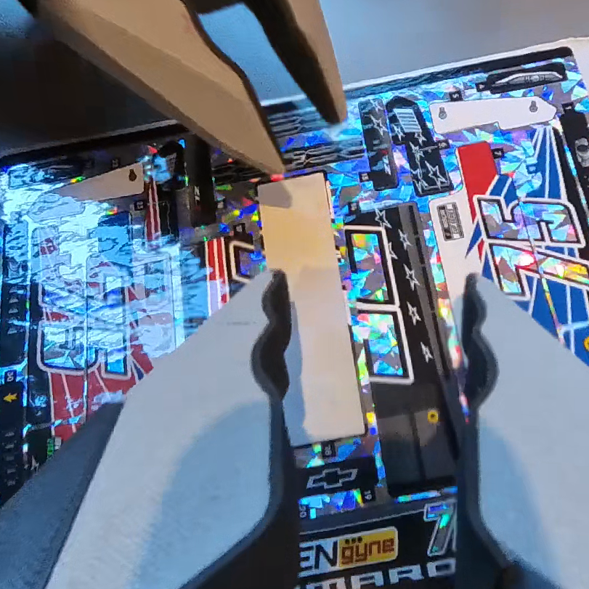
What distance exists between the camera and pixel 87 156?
20.8 centimetres

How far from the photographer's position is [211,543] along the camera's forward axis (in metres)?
0.071

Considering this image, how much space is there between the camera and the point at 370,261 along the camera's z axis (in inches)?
6.74

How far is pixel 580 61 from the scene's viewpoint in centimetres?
18.1

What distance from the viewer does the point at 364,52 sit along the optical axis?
201 mm

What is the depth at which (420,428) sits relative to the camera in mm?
149

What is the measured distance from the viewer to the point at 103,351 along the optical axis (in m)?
0.179

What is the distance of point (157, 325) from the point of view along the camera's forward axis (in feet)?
0.586

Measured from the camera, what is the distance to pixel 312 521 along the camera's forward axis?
0.482 ft
